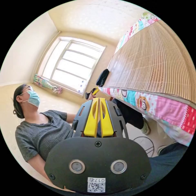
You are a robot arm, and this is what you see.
the point at (58, 72) further from lens than the point at (104, 50)
(Y/N)
Answer: Y
When you look at this picture and think about how far things are from the camera, which would you say is nearer, the point at (138, 142) or the point at (53, 61)?
Answer: the point at (138, 142)
Length of the straight line joining the point at (58, 72) and the point at (69, 98)?
Answer: 1.14 meters
